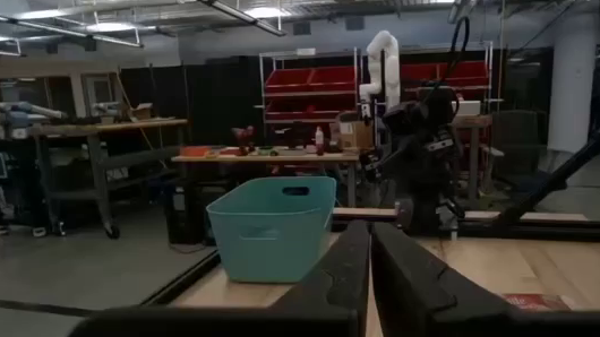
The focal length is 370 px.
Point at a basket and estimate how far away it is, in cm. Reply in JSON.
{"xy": [268, 217], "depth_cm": 50.5}
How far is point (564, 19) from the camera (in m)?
4.296
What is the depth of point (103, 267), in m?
2.556
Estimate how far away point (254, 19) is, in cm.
460.0
